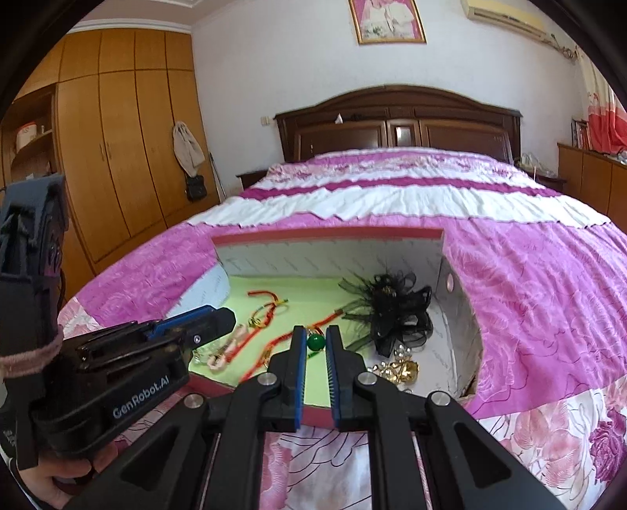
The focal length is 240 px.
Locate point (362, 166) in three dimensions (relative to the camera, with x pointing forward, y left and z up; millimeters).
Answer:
(1157, -255, 556)

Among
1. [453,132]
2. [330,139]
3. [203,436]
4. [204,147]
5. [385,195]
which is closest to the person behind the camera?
[203,436]

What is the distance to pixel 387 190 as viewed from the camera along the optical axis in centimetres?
65.9

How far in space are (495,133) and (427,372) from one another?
1957mm

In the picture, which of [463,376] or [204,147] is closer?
[463,376]

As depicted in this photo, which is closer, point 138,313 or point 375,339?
point 375,339

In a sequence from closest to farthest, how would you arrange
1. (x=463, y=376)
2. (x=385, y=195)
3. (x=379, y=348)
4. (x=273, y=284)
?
(x=463, y=376) < (x=379, y=348) < (x=273, y=284) < (x=385, y=195)

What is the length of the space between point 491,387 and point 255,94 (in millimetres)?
2385

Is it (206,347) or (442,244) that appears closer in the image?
(442,244)

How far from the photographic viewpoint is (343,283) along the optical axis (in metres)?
0.269

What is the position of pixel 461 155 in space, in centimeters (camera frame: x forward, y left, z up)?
(115.3, -90.8, 72.4)

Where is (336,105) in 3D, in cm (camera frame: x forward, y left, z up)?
(154.7, -17.9, 130.9)

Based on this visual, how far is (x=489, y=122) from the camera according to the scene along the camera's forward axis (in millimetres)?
1181

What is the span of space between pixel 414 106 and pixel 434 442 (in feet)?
6.466

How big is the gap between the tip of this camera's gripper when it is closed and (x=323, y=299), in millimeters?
141

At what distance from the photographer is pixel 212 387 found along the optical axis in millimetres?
149

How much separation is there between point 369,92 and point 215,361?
195.0cm

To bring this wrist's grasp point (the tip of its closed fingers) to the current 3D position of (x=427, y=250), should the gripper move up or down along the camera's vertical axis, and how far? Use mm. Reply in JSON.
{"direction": "up", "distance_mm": 58}

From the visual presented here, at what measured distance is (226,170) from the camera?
7.201 ft

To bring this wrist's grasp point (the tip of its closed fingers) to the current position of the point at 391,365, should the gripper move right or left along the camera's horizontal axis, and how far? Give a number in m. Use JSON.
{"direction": "right", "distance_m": 0.061}

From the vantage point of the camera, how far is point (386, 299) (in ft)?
0.655

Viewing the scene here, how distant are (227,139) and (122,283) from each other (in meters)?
2.145

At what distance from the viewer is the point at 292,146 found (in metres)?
1.836

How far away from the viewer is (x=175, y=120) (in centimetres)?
163.3

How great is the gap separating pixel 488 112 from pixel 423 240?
1.934 meters

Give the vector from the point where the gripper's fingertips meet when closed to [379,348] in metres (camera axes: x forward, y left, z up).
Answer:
(0.061, -0.054, -0.027)

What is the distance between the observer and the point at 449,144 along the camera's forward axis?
1.348 m
